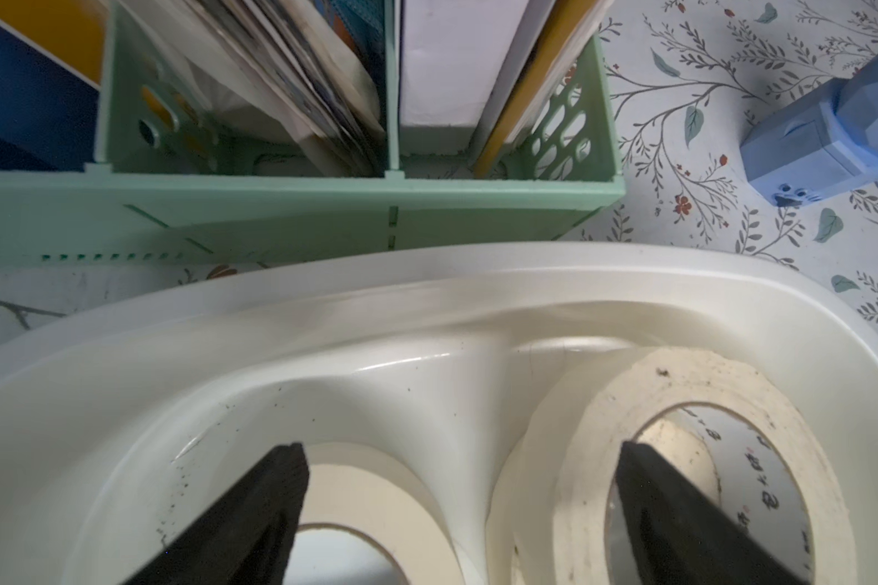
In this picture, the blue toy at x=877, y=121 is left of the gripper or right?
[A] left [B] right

[B]

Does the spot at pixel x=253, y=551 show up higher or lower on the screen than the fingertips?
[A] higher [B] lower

[B]

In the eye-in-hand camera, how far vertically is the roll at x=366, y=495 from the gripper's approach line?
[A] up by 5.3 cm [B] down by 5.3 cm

[B]

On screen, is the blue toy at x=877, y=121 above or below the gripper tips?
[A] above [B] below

[A]

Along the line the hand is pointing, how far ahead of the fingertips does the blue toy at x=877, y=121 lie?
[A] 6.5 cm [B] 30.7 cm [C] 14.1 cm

[C]

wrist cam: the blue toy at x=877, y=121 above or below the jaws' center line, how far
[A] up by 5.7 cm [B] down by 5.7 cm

[A]

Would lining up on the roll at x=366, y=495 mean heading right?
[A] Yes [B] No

[B]

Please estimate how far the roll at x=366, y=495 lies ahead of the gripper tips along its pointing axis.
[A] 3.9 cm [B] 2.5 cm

[B]

